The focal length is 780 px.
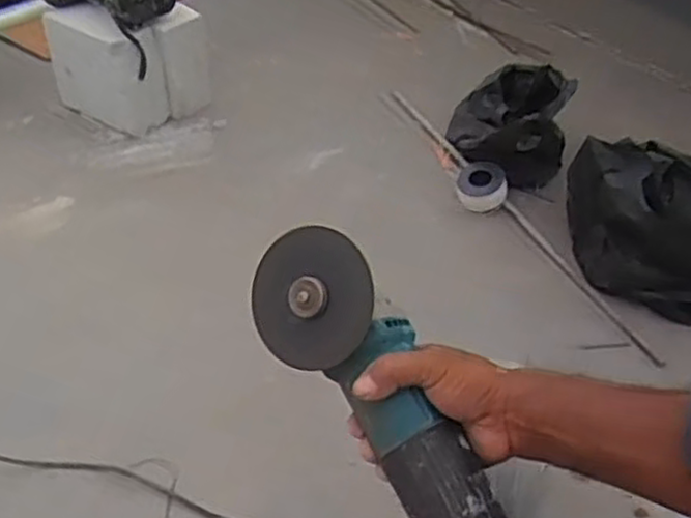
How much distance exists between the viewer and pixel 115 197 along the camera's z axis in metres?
1.38

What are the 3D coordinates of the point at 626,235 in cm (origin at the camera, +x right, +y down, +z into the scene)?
(41.4, -3.4, 112.4)

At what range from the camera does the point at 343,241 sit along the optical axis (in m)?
0.56

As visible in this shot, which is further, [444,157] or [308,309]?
[444,157]

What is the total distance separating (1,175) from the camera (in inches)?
55.81

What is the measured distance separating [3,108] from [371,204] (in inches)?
31.47

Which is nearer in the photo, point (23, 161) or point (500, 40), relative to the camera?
point (23, 161)

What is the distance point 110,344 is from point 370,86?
2.488 ft

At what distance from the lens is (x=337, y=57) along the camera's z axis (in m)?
1.73

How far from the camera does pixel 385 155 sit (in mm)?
1480

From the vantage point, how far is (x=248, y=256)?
1.28 metres

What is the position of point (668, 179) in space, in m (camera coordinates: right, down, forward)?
(0.495, -0.122, 1.162)

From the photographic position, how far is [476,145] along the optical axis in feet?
4.51

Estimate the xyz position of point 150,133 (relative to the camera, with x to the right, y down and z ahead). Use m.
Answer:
(-0.371, -0.241, 1.522)

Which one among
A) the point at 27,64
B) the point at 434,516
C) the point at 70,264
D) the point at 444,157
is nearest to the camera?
the point at 434,516

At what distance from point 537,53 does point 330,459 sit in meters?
1.10

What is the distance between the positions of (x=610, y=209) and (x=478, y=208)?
28.1 centimetres

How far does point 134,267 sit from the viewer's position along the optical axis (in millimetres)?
1304

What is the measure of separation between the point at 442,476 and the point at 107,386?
2.608ft

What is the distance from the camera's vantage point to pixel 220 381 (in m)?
1.15

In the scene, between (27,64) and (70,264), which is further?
(27,64)

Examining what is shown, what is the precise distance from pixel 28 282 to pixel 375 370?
944 millimetres

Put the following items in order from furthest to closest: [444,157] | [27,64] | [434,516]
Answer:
[27,64], [444,157], [434,516]
